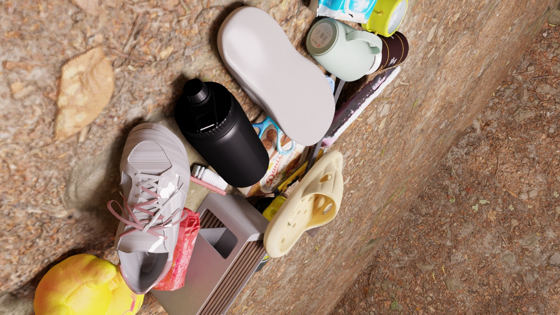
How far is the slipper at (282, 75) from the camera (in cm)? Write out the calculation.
Edge pixels: (225, 18), (327, 130)
Physical size parallel to the image plane ≈ 22.7 cm
Size in the image = √((327 - 225)² + (130 - 18)²) = 151 px
Focal length ≈ 400 px
Depth = focal length × physical size / size in the image = 400 × 22.7 / 151 = 60.1 cm
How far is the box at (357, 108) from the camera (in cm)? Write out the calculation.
Edge pixels: (399, 65), (321, 147)
Physical size parallel to the image plane ≈ 23.3 cm
Size in the image = √((399 - 321)² + (147 - 65)²) = 113 px
Depth = focal length × physical size / size in the image = 400 × 23.3 / 113 = 82.5 cm
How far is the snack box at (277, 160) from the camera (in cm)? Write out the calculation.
Edge pixels: (287, 136), (247, 197)
Physical size parallel to the image plane ≈ 14.4 cm
Size in the image = √((287 - 247)² + (197 - 136)²) = 73 px
Depth = focal length × physical size / size in the image = 400 × 14.4 / 73 = 78.9 cm
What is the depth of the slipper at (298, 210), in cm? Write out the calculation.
Edge pixels: (342, 155), (266, 250)
Physical size parallel to the image plane ≈ 23.1 cm
Size in the image = √((342 - 266)² + (250 - 155)²) = 122 px
Depth = focal length × physical size / size in the image = 400 × 23.1 / 122 = 75.7 cm
